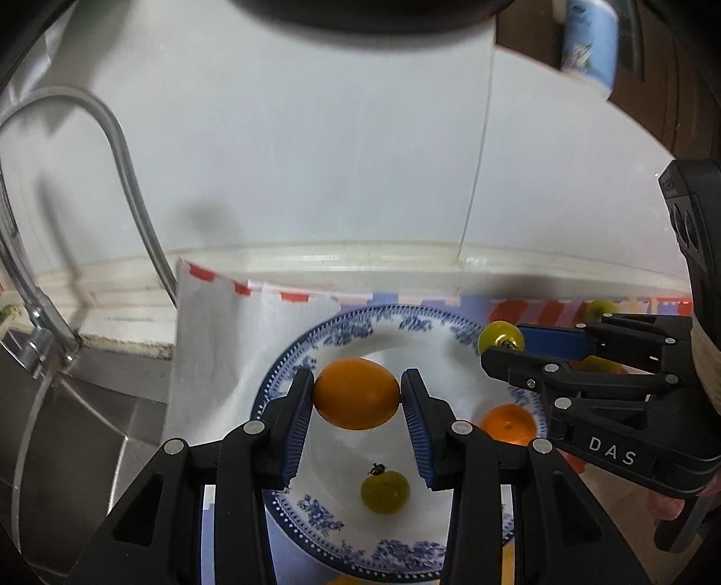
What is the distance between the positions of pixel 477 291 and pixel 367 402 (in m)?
0.200

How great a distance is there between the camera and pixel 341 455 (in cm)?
16.3

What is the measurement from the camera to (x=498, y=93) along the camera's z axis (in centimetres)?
14.2

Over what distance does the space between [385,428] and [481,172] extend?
212mm

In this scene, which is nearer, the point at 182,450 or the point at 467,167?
the point at 182,450

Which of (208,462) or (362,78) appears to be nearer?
(208,462)

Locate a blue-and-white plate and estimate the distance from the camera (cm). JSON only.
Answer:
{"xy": [342, 324], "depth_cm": 23.6}

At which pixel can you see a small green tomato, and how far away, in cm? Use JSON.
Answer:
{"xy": [385, 491], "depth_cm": 12.8}

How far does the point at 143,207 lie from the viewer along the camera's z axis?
113mm

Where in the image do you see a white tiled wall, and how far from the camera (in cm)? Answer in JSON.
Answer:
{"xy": [315, 157], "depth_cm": 18.6}

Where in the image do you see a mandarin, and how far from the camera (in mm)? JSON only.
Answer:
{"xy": [509, 424], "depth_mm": 144}

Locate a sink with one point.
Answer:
(76, 418)

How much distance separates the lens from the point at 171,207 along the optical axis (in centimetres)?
20.4

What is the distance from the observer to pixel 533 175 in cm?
18.8

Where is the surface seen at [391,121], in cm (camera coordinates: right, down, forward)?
(2.5, -13.3, 16.7)

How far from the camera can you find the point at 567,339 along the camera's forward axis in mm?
127

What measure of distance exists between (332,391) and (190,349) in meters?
0.111

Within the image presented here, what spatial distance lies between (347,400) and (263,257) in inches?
7.15

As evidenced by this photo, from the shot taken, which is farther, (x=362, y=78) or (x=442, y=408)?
(x=362, y=78)

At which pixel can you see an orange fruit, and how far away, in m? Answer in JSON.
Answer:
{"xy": [355, 393], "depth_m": 0.107}

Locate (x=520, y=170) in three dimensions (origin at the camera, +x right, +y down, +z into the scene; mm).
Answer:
(140, -116, 186)

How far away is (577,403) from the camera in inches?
2.84

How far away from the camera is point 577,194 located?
7.57 inches
